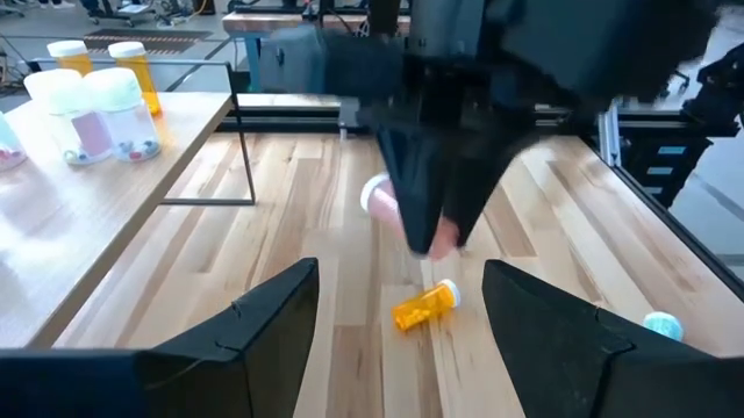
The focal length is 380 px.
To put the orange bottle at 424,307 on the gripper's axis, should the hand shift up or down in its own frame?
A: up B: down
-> B
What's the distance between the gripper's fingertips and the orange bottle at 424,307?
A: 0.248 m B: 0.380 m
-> A
